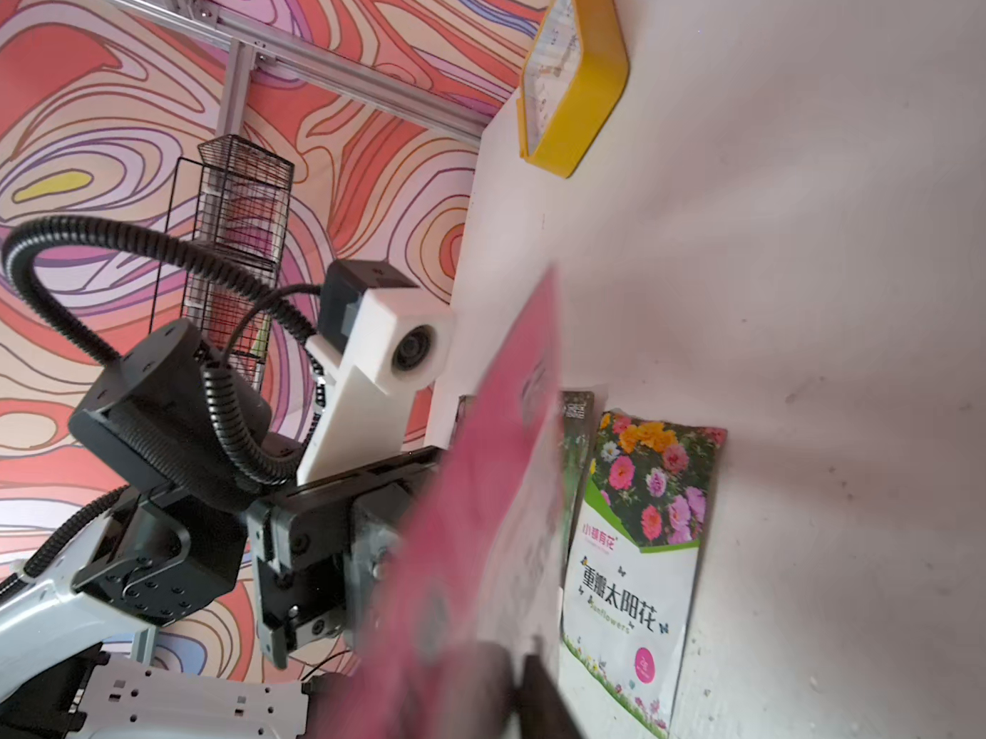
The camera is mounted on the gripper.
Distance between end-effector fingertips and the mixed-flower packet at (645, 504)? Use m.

Around 0.214 m to the mixed-flower packet at (645, 504).

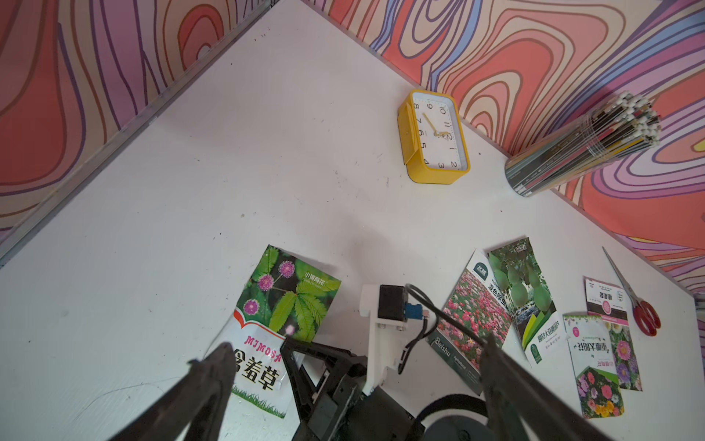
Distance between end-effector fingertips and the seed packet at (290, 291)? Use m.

Around 0.226 m to the seed packet at (290, 291).

